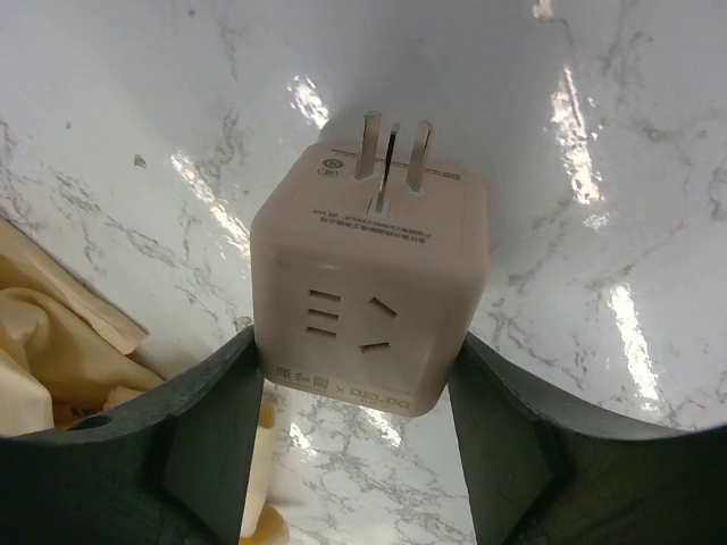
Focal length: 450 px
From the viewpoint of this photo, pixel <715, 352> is 162 millimeters away.
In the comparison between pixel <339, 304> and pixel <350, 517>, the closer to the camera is pixel <339, 304>.
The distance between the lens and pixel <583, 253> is 149 millimeters.
